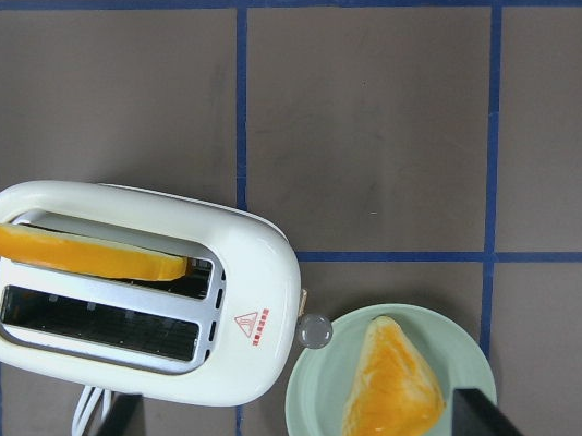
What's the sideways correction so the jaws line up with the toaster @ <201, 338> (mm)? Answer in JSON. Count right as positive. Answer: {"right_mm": -49}
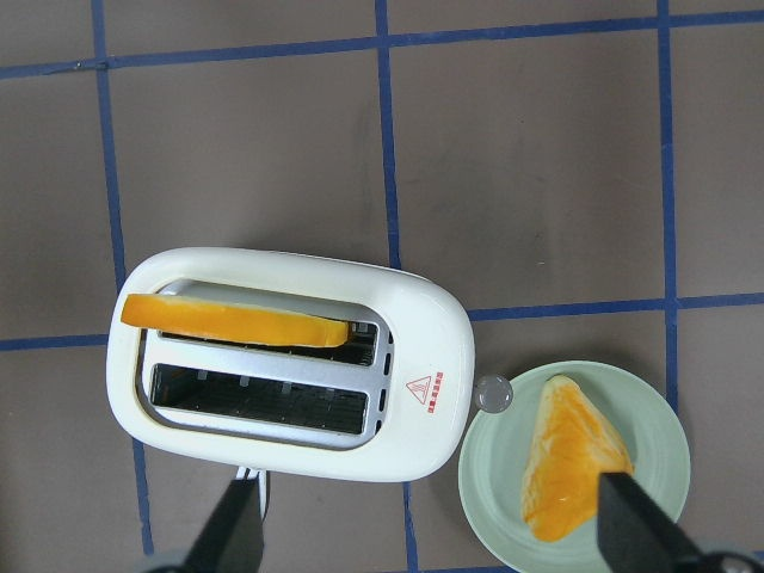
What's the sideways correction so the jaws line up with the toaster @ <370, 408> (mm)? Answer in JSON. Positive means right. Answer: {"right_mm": -21}
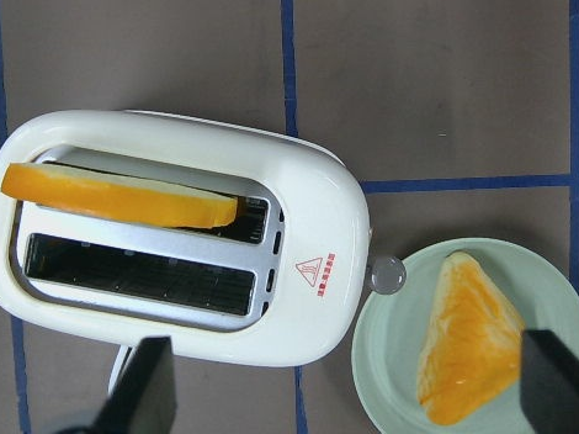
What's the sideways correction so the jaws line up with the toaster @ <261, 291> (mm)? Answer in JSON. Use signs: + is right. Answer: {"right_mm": -34}
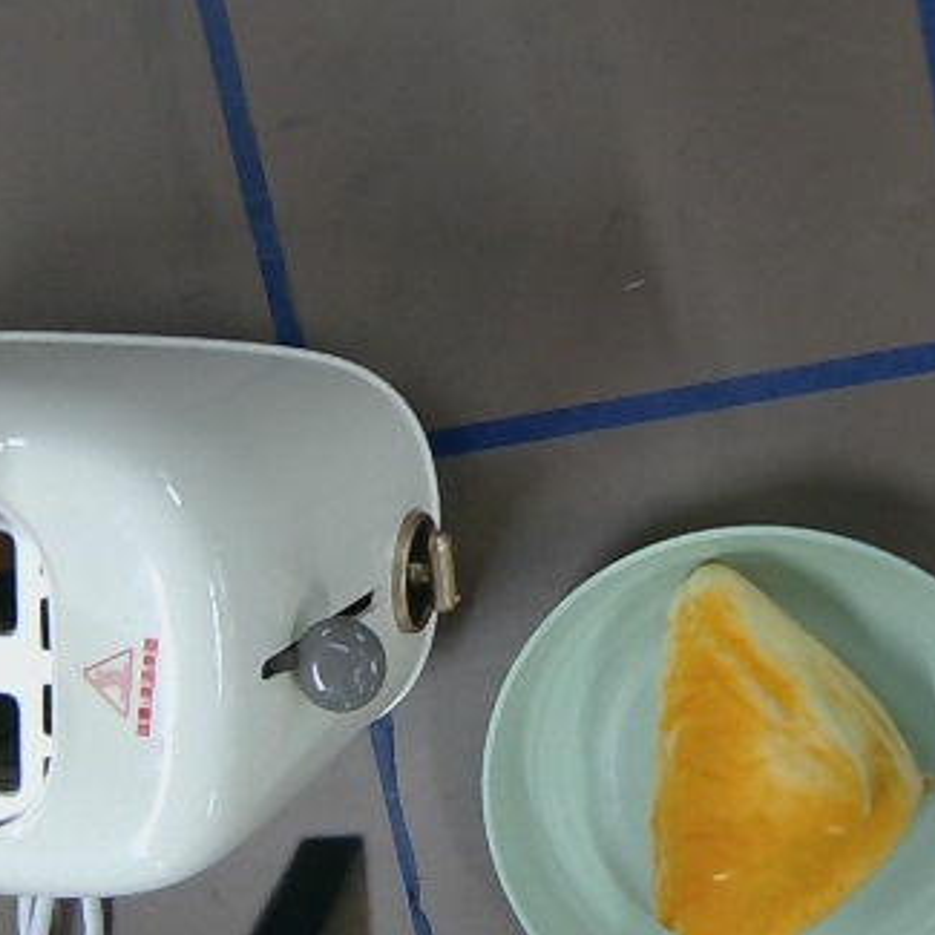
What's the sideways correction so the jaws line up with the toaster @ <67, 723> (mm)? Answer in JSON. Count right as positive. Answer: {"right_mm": -150}
